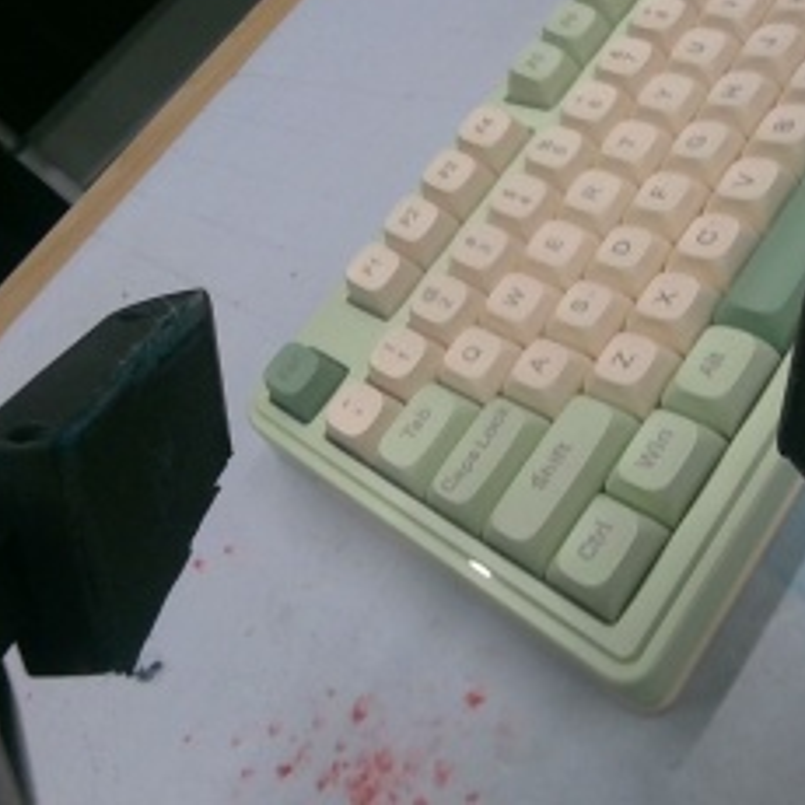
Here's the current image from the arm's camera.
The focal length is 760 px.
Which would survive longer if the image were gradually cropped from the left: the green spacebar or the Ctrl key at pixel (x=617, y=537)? The green spacebar.
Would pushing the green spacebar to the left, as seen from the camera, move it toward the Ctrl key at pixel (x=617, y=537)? Yes.
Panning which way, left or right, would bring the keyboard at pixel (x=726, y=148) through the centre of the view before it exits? Right.
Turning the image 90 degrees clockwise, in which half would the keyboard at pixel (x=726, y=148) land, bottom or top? Bottom.
